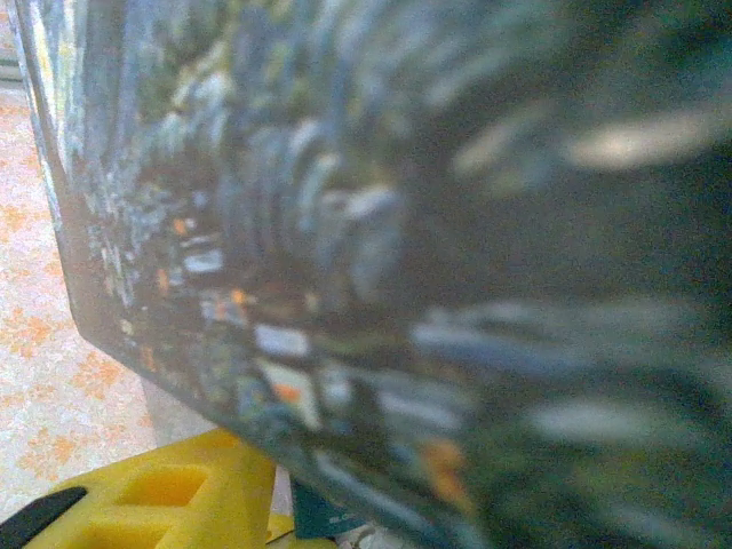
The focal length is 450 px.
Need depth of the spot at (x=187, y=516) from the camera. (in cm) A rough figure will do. 6
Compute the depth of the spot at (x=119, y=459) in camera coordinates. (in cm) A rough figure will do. 55
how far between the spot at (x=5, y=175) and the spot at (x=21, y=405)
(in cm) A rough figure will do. 28
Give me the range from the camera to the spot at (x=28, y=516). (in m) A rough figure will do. 0.06
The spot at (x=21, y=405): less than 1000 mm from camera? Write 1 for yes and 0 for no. 1
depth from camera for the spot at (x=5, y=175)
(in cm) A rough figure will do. 55
